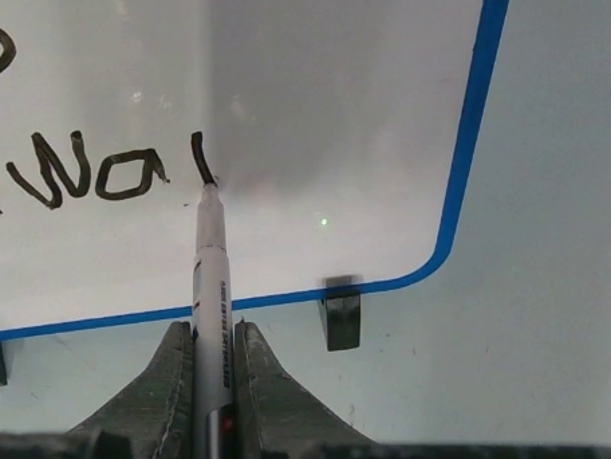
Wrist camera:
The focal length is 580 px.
the spot at [200, 180] camera range (cm): 17.4
spatial distance the spot at [3, 197] to the spot at [39, 113] (cm): 3.6
the spot at [353, 172] to the spot at [200, 180] dist (cm): 4.7
